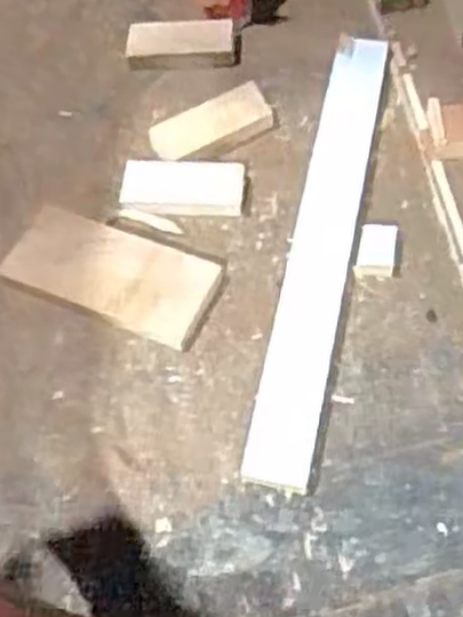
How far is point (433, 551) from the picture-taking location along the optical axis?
0.582 metres

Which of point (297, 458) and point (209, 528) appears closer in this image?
point (209, 528)

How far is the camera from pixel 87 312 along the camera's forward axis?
0.690 meters

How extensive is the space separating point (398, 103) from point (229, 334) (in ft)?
0.836

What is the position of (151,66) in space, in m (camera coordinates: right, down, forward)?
(-0.071, -0.217, 0.818)

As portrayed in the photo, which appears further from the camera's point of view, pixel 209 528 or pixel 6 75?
pixel 6 75

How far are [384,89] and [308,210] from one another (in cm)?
13.8

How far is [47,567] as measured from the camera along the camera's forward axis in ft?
1.996

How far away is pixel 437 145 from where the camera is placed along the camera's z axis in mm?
740

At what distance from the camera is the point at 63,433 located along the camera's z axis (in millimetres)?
651

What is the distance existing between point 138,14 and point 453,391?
46.2 centimetres

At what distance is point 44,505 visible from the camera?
629 mm

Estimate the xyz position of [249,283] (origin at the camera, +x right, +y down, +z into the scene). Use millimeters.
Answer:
(15, -19, 698)

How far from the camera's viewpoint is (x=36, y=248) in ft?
2.372

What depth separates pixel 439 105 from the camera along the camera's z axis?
0.742m

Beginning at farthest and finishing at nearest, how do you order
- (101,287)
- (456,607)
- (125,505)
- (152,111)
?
(152,111) → (101,287) → (125,505) → (456,607)

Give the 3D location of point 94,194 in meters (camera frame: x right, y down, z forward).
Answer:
(-0.108, -0.092, 0.740)

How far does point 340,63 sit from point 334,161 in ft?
0.332

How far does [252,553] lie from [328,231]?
0.259 meters

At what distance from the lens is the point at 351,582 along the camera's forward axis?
0.578m

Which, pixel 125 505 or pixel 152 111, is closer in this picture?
pixel 125 505

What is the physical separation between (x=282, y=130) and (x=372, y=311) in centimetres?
18.6

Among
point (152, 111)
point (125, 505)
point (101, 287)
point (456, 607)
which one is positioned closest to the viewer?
point (456, 607)
